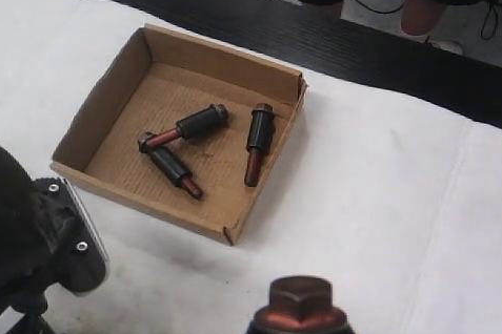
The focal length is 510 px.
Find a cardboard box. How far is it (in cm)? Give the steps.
Location: (166, 75)
Edges: (143, 211), (213, 43)
Apparent size = √((213 - 143)² + (211 - 43)²) = 182 px
Physical size ≈ 15.6 cm
Distance = focal length · physical size / apparent size = 510 · 15.6 / 182 = 43.7 cm
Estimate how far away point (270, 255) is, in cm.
41.3
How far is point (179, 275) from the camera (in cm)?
40.7
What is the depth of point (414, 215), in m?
0.42
